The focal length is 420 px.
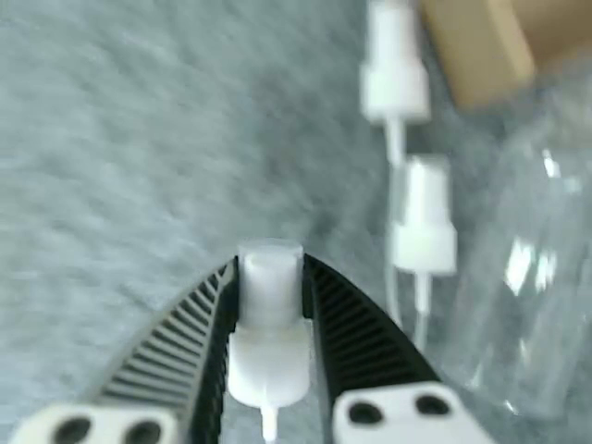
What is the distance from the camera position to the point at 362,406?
0.253 ft

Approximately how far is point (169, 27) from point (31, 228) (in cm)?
10.1

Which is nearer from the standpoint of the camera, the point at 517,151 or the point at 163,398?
the point at 163,398

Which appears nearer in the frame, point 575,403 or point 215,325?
point 215,325

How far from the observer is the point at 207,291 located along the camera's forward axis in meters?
0.12

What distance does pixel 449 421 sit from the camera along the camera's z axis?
72 millimetres

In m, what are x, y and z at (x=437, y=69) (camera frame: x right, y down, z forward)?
(0.053, -0.058, 0.157)

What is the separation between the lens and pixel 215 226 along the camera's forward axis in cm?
17.0

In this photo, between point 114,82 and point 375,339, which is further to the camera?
point 114,82

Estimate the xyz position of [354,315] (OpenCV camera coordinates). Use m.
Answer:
(0.015, 0.023, 0.107)

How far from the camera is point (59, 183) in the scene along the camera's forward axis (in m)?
0.17

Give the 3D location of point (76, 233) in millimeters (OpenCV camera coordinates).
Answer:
(-92, 4, 176)

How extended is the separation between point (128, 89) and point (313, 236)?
0.307 ft

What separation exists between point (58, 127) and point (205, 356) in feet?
0.42

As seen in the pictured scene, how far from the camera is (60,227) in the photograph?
0.18m

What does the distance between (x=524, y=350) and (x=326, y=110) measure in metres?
0.12

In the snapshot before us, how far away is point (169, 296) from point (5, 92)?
0.350 feet

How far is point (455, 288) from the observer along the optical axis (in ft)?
0.55

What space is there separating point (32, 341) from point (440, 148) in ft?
0.62

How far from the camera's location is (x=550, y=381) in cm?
16.8

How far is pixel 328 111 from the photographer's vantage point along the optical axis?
161 mm
